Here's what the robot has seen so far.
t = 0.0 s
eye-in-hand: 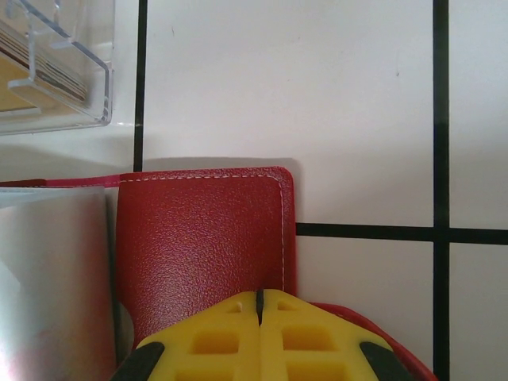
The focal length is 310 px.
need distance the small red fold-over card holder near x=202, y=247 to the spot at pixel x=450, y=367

0.077 m

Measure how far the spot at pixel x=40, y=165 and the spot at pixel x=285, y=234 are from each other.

0.108 m

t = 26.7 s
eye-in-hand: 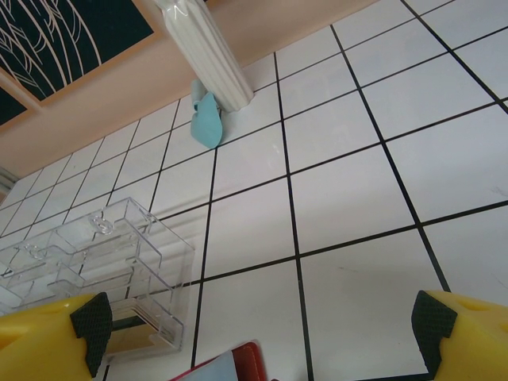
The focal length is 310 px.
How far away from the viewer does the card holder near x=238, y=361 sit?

0.235 m

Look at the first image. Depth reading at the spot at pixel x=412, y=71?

0.089 m

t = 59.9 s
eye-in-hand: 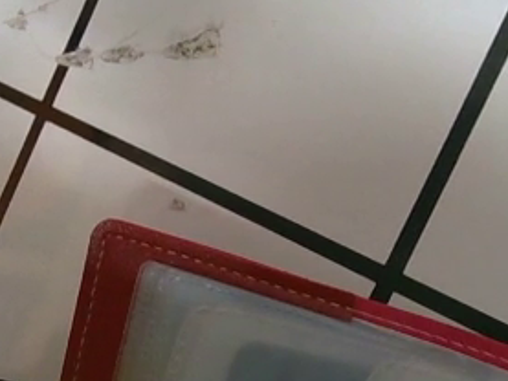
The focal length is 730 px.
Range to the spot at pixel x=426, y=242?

0.147 m

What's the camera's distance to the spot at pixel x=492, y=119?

0.146 m

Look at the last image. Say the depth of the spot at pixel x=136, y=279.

0.158 m

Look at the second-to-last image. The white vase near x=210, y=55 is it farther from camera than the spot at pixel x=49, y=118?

no

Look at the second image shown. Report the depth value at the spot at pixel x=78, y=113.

0.667 m

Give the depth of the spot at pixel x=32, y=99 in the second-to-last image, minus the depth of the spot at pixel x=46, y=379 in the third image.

0.475 m

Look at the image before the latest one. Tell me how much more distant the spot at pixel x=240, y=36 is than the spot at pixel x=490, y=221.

0.324 m

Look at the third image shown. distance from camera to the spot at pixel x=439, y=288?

0.145 m

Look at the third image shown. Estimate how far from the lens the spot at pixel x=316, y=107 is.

0.160 m

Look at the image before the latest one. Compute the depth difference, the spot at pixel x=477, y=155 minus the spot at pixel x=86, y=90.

-0.378 m

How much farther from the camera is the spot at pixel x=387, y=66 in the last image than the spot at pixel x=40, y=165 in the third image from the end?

0.025 m

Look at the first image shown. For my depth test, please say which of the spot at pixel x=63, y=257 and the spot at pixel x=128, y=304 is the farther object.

the spot at pixel x=128, y=304

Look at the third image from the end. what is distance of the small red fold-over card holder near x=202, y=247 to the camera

0.101 m

